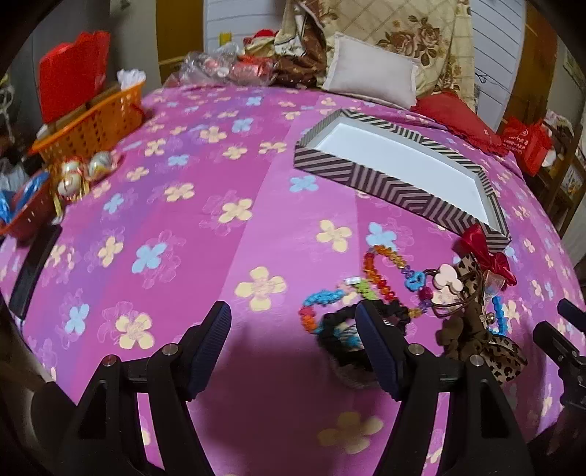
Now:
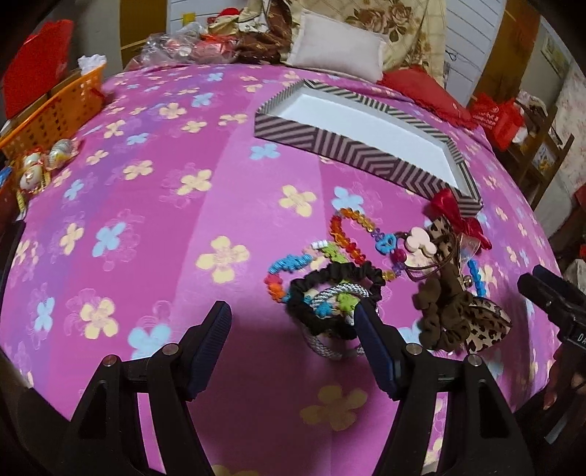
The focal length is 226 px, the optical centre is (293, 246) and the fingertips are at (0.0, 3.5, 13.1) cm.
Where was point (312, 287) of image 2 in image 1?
[343, 321]
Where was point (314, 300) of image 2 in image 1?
[343, 333]
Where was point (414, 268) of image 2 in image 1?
[439, 306]
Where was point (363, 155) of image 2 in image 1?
[398, 191]
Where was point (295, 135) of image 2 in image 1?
[333, 169]
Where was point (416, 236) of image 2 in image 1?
[444, 273]
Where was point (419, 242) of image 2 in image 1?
[446, 280]
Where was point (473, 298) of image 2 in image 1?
[493, 335]
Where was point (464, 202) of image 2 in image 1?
[493, 238]
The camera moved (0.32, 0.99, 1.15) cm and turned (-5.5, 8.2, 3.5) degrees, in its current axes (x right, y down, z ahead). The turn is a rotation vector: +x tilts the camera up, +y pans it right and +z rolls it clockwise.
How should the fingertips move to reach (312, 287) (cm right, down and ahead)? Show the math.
In image 1: (343, 321)
Lens distortion: small
Without the rotation = (343, 321) rotated by (5.5, -8.2, -3.5) degrees = (313, 294)
Disparity in y = 294 − 287 = 7 px, too small to triangulate
Estimated depth ≈ 15.1 cm
Right of the camera = (x − centre x) × depth / focal length = (312 − 293) × 15.1 / 226 = 1.3 cm
Down from the camera = (y − centre y) × depth / focal length = (287 − 246) × 15.1 / 226 = 2.7 cm
From the fingertips = (right, down, depth) − fingertips = (1.3, 2.7, 15.1) − (0.0, 3.5, 13.1) = (1.3, -0.8, 2.0) cm
Between the fingers? no
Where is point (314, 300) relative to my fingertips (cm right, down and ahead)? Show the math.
In image 1: (343, 333)
Lens distortion: small
Without the rotation = (343, 333) rotated by (5.5, -8.2, -3.5) degrees = (313, 305)
Disparity in y = 305 − 300 = 5 px, too small to triangulate
Estimated depth ≈ 15.1 cm
Right of the camera = (x − centre x) × depth / focal length = (314 − 293) × 15.1 / 226 = 1.4 cm
Down from the camera = (y − centre y) × depth / focal length = (300 − 246) × 15.1 / 226 = 3.6 cm
From the fingertips = (right, down, depth) − fingertips = (1.4, 3.6, 15.1) − (0.0, 3.5, 13.1) = (1.4, 0.1, 2.0) cm
Between the fingers? no
